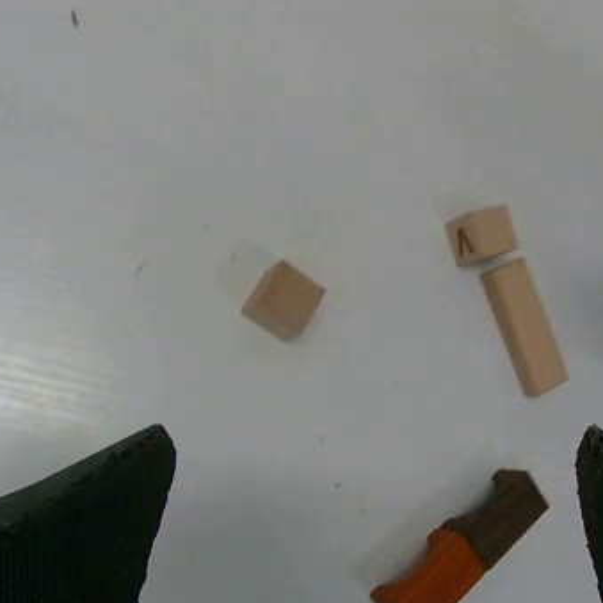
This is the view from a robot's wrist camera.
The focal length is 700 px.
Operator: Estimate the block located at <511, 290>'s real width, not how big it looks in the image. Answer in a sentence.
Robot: It's about 3.5 cm across.
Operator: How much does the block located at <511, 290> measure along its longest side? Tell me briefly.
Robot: Probably 8.9 cm.
